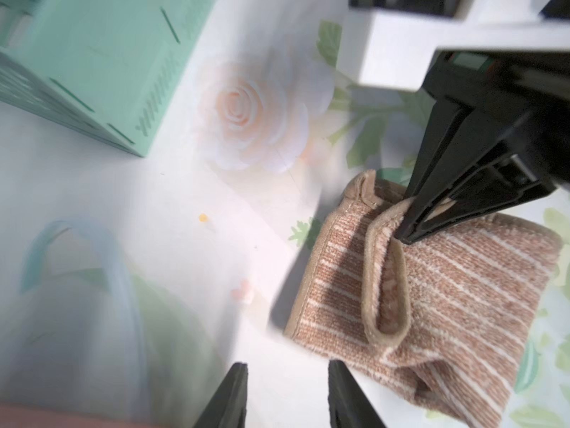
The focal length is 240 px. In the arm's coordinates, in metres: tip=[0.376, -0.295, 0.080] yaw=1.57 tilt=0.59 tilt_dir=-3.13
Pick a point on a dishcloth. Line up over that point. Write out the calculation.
Dishcloth: at (422, 312)
Going straight down, the gripper lands at: (291, 321)
Gap right in the picture ≈ 0.077 m
Gap up in the picture ≈ 0.006 m
Picture right, in the arm's axes = (cos(yaw), sin(yaw)) = (cos(1.57), sin(1.57)) = (0.001, 1.000)
Picture up, in the arm's axes = (-sin(yaw), cos(yaw)) = (-1.000, 0.001)
Move = gap right × picture right + gap up × picture up = 0.077 × (0.001, 1.000) + 0.006 × (-1.000, 0.001) = (-0.006, 0.077) m
Target = tip + move = (0.376, -0.295) + (-0.006, 0.077) = (0.370, -0.218) m
Length of the move = √((-0.006)² + 0.077²) = 0.077 m
Lined up to begin with (within 0.02 m)? 0.077 ≥ 0.02, so no
